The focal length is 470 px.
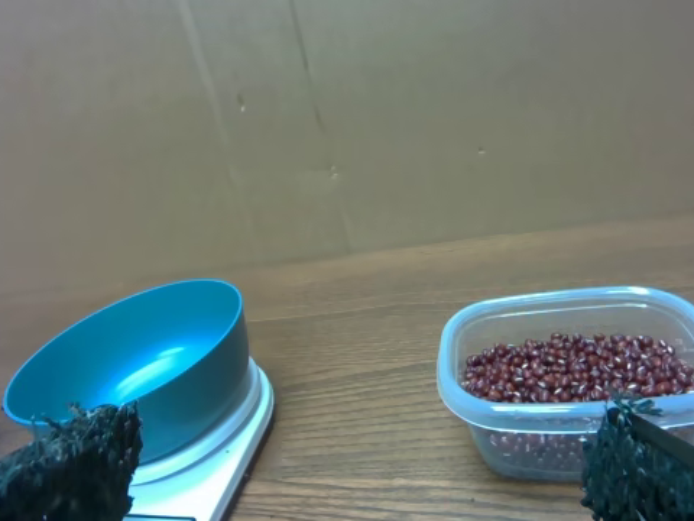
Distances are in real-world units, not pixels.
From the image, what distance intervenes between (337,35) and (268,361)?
376mm

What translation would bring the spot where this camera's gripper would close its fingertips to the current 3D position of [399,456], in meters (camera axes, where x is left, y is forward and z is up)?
(-0.032, 0.228, -0.101)

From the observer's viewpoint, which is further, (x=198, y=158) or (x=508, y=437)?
(x=198, y=158)

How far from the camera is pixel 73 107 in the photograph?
2.182 ft

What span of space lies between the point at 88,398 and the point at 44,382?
0.04 metres

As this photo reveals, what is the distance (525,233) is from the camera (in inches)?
23.21

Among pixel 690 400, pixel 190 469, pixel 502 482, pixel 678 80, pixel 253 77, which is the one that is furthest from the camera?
pixel 253 77

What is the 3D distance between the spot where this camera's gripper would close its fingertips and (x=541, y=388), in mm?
225

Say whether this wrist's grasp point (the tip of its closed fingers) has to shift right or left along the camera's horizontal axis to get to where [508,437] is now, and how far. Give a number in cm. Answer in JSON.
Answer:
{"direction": "right", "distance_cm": 8.5}

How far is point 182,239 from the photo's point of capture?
0.72 metres

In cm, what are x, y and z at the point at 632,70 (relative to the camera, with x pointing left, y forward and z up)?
(-31.1, 49.1, 20.7)

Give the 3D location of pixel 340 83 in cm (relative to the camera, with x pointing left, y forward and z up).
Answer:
(0.7, 56.9, 21.5)

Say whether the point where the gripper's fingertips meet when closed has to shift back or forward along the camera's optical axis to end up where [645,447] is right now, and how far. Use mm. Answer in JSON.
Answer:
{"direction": "back", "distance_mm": 18}

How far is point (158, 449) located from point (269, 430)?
0.09 metres

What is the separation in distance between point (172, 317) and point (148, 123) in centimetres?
34.4

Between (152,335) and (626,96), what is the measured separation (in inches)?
21.70

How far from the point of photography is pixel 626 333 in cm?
31.3

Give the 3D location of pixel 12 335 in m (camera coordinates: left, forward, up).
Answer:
(0.471, 0.680, -0.105)

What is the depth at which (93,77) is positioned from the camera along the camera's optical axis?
2.095 ft

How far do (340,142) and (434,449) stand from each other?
1.321 ft

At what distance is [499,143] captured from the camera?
0.56 metres

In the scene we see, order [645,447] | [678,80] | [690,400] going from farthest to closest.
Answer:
1. [678,80]
2. [690,400]
3. [645,447]

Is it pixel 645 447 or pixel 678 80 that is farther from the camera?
pixel 678 80

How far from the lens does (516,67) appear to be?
0.52 m

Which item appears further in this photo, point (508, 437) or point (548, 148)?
point (548, 148)

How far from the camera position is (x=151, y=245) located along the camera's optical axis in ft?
2.42

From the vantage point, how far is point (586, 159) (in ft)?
1.78
